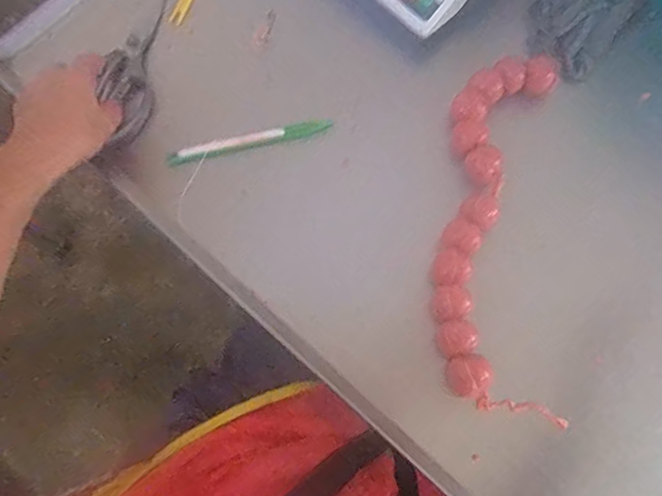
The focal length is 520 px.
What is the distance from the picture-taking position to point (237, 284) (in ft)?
1.744

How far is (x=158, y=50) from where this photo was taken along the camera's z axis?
60.2cm

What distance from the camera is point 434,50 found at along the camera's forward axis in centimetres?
59.7

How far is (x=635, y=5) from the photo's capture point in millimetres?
550

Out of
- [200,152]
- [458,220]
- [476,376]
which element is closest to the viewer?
[476,376]

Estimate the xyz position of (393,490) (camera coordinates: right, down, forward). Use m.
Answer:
(0.063, 0.247, 0.530)

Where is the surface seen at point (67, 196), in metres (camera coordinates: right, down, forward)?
(-0.232, -0.046, 0.478)

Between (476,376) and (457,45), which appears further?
(457,45)

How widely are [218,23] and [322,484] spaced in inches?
19.89

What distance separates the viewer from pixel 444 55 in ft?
1.957

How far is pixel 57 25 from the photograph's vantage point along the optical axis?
24.11 inches

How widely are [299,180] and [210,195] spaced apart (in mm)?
95

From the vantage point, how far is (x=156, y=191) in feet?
1.787

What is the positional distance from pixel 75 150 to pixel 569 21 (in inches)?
20.43

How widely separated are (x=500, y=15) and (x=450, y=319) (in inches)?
14.67

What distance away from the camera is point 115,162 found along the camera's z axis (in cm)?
55.3

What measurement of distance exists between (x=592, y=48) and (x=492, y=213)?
0.234m

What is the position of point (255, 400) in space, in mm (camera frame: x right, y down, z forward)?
(-75, 153, 529)

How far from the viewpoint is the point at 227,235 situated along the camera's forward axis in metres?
0.569

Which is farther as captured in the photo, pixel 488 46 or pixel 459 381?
pixel 488 46

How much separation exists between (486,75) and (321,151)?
19.2cm

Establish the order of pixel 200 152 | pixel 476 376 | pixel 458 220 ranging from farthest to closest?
pixel 200 152 → pixel 458 220 → pixel 476 376
